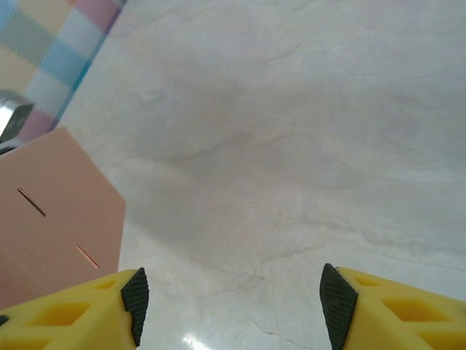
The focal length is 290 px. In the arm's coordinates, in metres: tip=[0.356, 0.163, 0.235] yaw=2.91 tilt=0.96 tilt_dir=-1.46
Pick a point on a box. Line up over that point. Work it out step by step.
Box: pixel (62, 213)
Where the gripper would land: (337, 296)
Gap right in the image: about -0.132 m
Gap up in the image: about 0.048 m
Image right, in the arm's axes = (cos(yaw), sin(yaw)) = (cos(2.91), sin(2.91)) = (-0.973, 0.230)
Image up, in the arm's axes = (-sin(yaw), cos(yaw)) = (-0.230, -0.973)
Move = gap right * image right + gap up * image up = -0.132 * (-0.973, 0.230) + 0.048 * (-0.230, -0.973) = (0.117, -0.077) m
New position = tip + move = (0.356, 0.163) + (0.117, -0.077) = (0.473, 0.086) m
Length of the move = sqrt(0.117^2 + (-0.077)^2) = 0.140 m
Lined up to begin with (within 0.02 m)? 0.140 >= 0.02, so no
